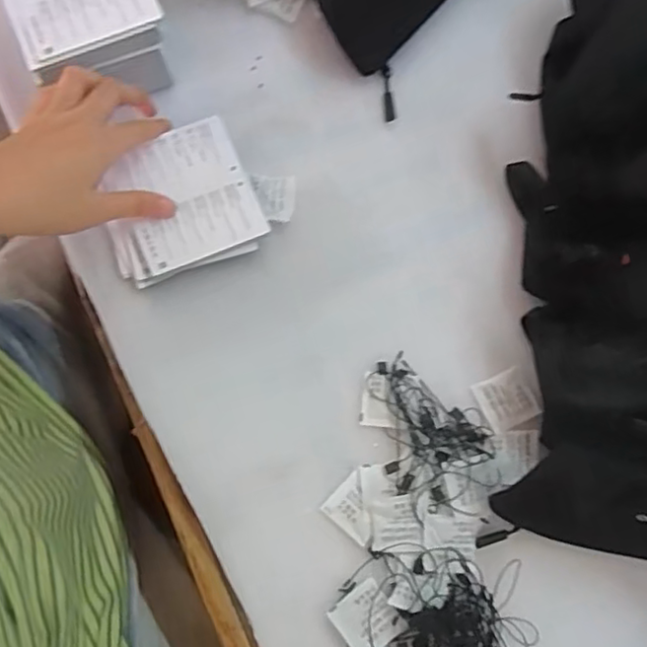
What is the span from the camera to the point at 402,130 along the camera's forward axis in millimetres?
522

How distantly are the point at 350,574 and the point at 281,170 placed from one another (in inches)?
12.05

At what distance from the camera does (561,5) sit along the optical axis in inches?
21.33

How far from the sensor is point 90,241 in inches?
18.85

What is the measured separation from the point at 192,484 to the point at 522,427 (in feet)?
0.790

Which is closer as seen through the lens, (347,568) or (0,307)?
(347,568)

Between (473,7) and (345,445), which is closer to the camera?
(345,445)

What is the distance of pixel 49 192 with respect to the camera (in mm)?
398

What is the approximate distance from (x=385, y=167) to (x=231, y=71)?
14.3 cm

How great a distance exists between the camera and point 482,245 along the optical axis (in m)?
0.498

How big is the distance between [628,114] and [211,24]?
32.8 cm

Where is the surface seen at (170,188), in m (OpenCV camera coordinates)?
(-0.111, -0.097, 0.477)

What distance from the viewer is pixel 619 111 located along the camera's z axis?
0.457 meters

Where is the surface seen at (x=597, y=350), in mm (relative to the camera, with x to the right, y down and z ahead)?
(177, 19, 402)

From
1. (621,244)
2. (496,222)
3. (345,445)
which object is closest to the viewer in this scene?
(621,244)

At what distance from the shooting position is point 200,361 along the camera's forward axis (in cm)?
47.0

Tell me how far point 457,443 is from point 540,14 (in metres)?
0.369

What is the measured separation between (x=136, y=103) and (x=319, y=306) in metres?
0.198

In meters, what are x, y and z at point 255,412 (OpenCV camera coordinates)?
(-0.048, 0.067, 0.460)

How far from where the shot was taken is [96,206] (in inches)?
16.79

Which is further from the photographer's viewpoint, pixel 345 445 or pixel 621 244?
pixel 345 445

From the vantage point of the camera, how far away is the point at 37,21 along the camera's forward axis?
0.468 meters

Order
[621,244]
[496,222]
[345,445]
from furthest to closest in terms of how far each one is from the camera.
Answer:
[496,222], [345,445], [621,244]
